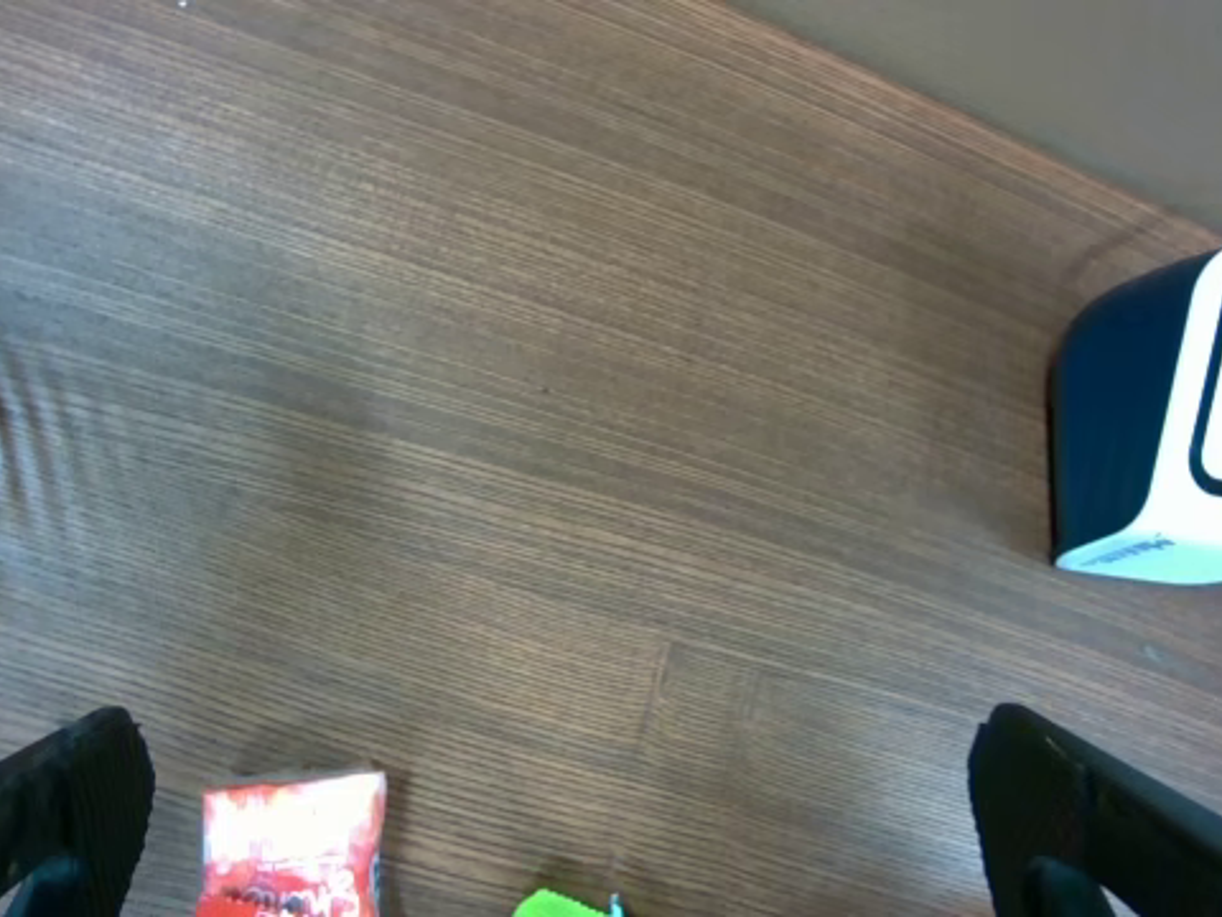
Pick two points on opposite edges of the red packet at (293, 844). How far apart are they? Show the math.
True span: about 4.8 cm
Edges: (204, 844), (378, 844)
Span in pixels = 378 - 204 = 174 px
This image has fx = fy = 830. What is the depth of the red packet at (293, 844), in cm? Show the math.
Distance from the camera = focal length * true span / span in pixels = 830 * 4.8 / 174 = 22.9 cm
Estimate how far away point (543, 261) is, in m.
0.331
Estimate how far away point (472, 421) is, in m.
0.309
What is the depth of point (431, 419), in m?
0.306
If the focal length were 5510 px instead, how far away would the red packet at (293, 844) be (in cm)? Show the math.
Distance from the camera = focal length * true span / span in pixels = 5510 * 4.8 / 174 = 152.0 cm
